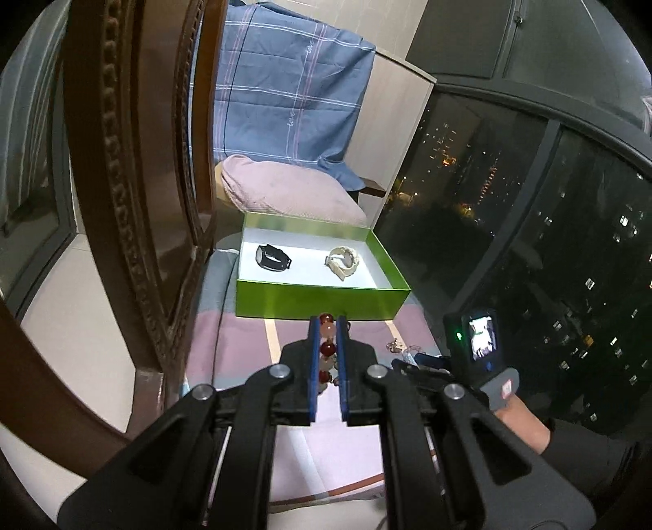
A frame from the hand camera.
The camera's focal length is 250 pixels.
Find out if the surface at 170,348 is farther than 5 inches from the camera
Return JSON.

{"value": true}

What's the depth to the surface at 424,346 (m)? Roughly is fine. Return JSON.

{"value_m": 0.39}

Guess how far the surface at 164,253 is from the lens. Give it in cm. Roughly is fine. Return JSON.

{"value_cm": 19}

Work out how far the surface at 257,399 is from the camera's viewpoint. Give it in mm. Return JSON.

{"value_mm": 60}

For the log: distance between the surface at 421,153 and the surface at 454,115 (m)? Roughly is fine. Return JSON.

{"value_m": 0.29}

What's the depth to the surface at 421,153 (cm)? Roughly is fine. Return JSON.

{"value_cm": 118}

